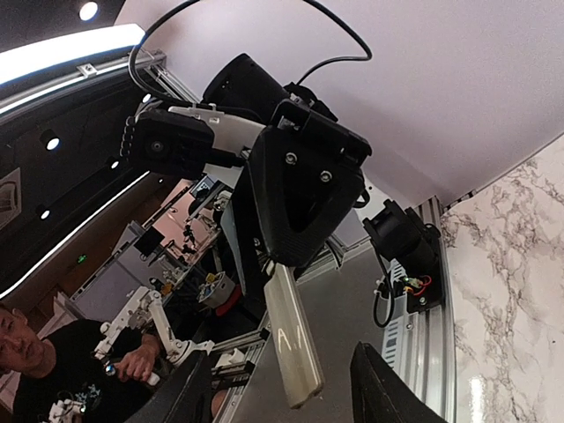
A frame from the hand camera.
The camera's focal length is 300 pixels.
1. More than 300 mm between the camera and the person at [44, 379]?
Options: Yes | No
Yes
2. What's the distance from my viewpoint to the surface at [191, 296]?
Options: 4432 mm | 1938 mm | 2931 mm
2931 mm
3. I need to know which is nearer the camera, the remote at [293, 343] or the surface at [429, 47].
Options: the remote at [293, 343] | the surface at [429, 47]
the remote at [293, 343]
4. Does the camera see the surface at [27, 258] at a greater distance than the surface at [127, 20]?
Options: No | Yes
Yes
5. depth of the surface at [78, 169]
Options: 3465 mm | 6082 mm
3465 mm
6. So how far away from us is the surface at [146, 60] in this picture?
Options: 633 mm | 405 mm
633 mm
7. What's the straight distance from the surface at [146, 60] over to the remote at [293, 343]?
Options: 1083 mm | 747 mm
747 mm
